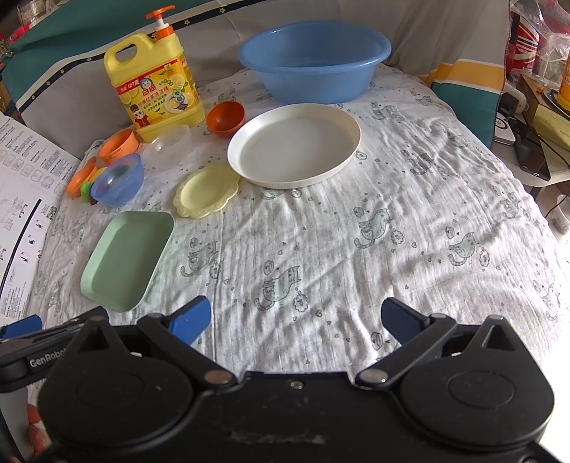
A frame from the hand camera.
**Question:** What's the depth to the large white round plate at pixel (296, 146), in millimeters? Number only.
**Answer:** 366

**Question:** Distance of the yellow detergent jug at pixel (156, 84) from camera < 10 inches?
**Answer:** No

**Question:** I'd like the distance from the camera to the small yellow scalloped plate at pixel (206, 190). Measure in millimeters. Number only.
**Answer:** 347

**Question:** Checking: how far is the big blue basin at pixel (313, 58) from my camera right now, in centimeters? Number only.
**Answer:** 50.0

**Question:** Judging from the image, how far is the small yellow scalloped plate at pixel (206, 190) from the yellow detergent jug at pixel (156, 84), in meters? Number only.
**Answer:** 0.245

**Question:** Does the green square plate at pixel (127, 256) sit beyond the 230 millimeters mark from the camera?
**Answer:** Yes

